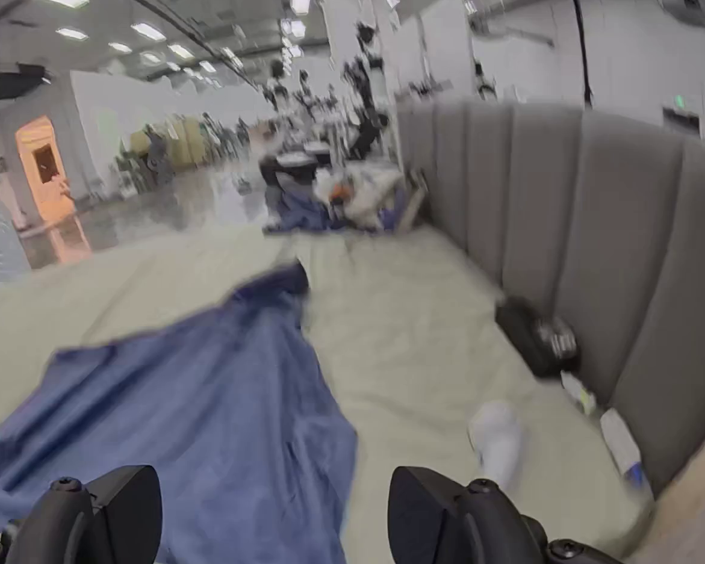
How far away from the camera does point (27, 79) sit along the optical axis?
153.07 inches

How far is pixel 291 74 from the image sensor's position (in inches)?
158.34

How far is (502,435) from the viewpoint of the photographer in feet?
1.158

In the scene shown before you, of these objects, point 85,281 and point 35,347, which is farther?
point 85,281

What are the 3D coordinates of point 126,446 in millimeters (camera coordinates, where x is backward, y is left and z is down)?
(-329, 279, 206)

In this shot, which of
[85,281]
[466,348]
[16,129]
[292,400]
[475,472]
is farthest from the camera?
[16,129]

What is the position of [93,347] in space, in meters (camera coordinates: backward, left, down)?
(-0.522, 0.497, 0.117)

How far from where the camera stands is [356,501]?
0.307m

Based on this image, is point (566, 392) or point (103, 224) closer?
point (566, 392)

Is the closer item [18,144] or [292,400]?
[292,400]

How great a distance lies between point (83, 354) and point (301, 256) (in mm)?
554

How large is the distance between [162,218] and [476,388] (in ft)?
13.501

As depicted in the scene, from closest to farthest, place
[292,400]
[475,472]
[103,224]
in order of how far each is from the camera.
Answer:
1. [475,472]
2. [292,400]
3. [103,224]

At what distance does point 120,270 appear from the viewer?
2.883ft

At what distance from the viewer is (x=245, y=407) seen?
40.0cm

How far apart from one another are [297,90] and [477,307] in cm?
446.4

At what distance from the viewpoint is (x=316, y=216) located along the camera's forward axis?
1.036 metres

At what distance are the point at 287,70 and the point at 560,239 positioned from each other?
4.453 meters

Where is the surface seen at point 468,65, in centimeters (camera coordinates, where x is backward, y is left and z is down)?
(-225.0, -95.6, -163.9)

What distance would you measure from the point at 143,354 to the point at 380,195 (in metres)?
0.745

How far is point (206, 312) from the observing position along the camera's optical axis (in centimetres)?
62.3

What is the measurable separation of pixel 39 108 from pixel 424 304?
840.0cm

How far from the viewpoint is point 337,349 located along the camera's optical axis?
0.528m
